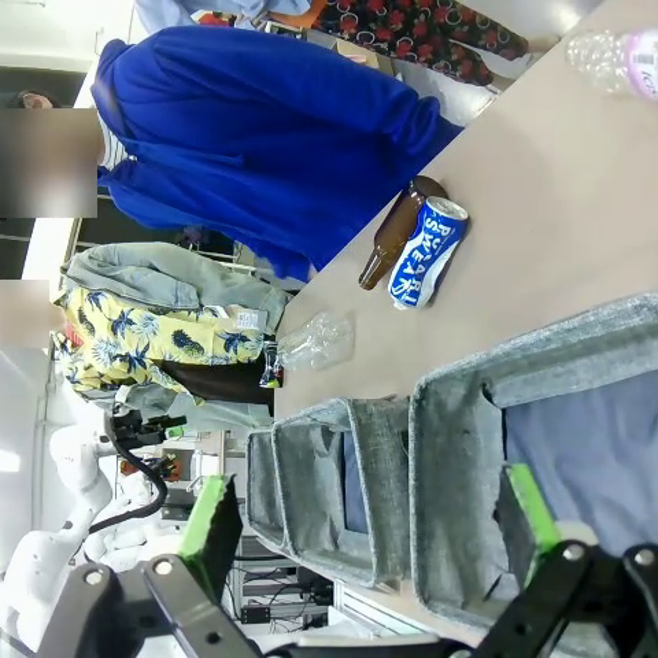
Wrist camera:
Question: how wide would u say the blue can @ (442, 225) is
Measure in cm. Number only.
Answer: 4.9

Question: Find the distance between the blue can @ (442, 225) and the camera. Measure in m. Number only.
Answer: 0.533

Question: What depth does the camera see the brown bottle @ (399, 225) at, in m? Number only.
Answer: 0.607

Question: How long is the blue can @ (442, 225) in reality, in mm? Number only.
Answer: 138

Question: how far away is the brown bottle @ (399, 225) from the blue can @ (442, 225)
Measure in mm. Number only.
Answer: 86

